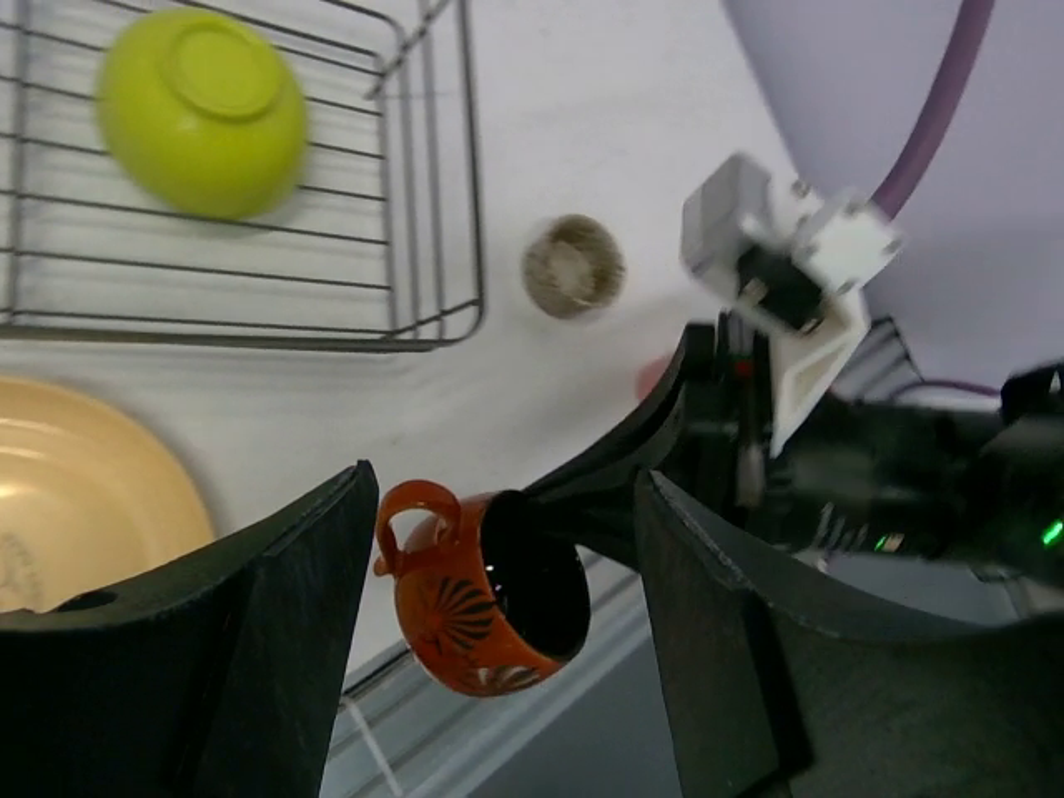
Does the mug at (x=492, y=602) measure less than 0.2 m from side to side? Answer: Yes
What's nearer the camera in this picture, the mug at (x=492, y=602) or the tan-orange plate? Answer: The mug, by the look of it.
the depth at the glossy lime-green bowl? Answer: Somewhere near 0.313 m.
